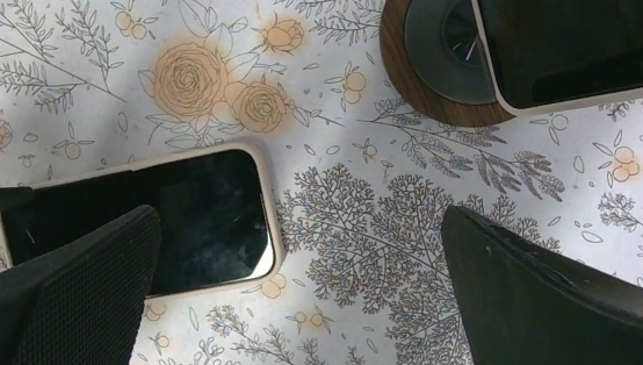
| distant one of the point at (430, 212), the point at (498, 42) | The point at (430, 212). |
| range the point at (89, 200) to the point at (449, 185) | 193 mm. |
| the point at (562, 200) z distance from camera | 264 mm. |
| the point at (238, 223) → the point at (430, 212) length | 101 mm. |
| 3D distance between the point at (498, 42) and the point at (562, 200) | 116 mm. |
